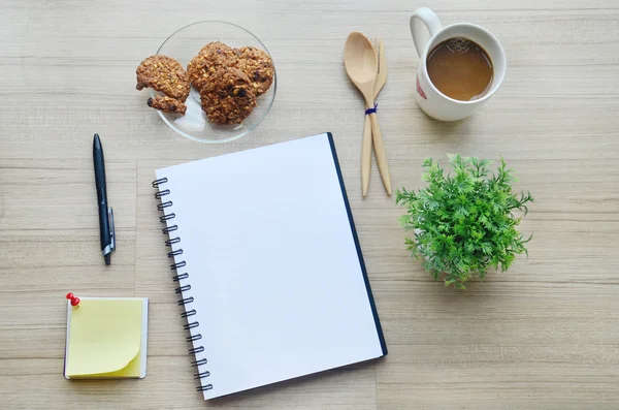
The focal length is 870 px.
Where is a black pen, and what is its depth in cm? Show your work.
Position in the image: (103, 202)
Edge pixels: (96, 134), (109, 262)
Span in pixels = √((109 - 96)² + (262 - 134)²) = 129 px
Actual span ≈ 13.6 cm
Depth = focal length × actual span / span in pixels = 870 × 13.6 / 129 = 91.7 cm
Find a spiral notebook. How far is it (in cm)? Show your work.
Position in the image: (268, 265)
Edge pixels: (239, 152), (295, 377)
Span in pixels = √((295 - 239)² + (377 - 152)²) = 232 px
Actual span ≈ 24.7 cm
Depth = focal length × actual span / span in pixels = 870 × 24.7 / 232 = 92.6 cm
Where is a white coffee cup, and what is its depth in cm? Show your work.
Position in the image: (436, 37)
Edge pixels: (433, 11), (461, 118)
Span in pixels = √((461 - 433)² + (118 - 11)²) = 111 px
Actual span ≈ 11.3 cm
Depth = focal length × actual span / span in pixels = 870 × 11.3 / 111 = 88.6 cm
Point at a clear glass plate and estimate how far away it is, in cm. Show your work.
Position in the image: (194, 108)
Edge pixels: (204, 22), (218, 142)
Span in pixels = √((218 - 204)² + (142 - 22)²) = 121 px
Actual span ≈ 12.9 cm
Depth = focal length × actual span / span in pixels = 870 × 12.9 / 121 = 92.8 cm
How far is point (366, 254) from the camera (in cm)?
93.9
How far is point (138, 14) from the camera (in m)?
0.95
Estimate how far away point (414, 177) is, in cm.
94.4
